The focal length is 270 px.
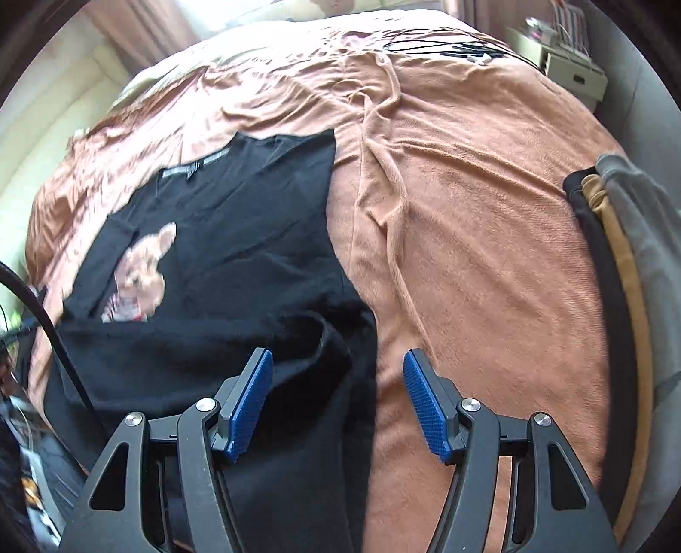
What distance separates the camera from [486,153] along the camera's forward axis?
8.87 inches

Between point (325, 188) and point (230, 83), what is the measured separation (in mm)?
535

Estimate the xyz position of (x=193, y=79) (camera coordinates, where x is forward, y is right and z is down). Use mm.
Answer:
(621, -482, -664)

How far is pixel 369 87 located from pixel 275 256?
0.940 feet

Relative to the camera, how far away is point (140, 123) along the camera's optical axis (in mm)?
662

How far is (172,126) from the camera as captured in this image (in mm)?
501

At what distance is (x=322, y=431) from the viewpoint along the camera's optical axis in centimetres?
15.8

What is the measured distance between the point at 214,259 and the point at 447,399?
0.768 ft

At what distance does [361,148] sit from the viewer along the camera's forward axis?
26.6 centimetres

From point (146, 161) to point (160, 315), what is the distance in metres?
0.455

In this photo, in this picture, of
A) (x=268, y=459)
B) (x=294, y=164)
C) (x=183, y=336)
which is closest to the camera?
(x=268, y=459)

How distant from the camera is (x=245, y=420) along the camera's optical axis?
0.078 m

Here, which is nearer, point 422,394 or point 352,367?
point 422,394

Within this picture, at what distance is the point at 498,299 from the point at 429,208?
9.3 centimetres

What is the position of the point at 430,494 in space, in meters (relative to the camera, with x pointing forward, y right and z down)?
(0.132, 0.062, 0.147)

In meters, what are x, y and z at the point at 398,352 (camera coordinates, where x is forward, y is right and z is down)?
(0.175, 0.039, 0.051)

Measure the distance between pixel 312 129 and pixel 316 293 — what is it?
0.773 ft

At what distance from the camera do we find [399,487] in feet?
0.459

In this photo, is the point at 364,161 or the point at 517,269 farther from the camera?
the point at 364,161

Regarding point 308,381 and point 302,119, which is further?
point 302,119

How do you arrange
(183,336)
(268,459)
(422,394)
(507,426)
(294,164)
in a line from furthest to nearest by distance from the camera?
(294,164) → (183,336) → (268,459) → (422,394) → (507,426)

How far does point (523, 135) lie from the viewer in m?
0.225

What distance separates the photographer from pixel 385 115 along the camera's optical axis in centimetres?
28.8
